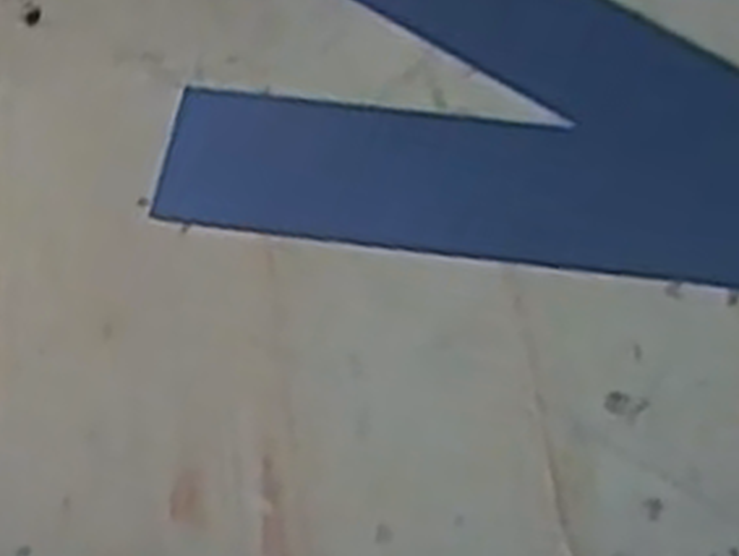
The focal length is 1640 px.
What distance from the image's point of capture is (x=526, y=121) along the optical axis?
559mm

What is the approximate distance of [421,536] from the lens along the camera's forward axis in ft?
1.594

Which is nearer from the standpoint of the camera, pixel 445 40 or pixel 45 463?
pixel 45 463

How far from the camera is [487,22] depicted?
57.9 centimetres

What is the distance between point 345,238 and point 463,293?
0.145ft

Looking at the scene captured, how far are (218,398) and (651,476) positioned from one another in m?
0.136

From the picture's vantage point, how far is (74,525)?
1.618ft

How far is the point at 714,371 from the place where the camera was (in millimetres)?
506

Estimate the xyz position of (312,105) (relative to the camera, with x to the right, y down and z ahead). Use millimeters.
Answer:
(-20, -60, 571)

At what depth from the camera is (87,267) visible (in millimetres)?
543

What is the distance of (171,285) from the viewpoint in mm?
540

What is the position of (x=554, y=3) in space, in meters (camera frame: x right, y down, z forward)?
(0.066, -0.097, 0.583)

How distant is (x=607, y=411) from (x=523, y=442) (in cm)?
2.8

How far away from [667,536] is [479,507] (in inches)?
2.19

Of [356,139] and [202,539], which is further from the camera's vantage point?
[356,139]

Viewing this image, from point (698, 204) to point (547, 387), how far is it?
0.267 feet

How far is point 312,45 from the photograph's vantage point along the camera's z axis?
0.583 metres

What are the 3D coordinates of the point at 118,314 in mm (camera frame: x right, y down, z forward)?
(-82, 12, 534)

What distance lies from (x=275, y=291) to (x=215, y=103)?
0.079 meters

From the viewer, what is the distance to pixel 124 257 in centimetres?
54.5

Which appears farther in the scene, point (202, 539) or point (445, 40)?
point (445, 40)
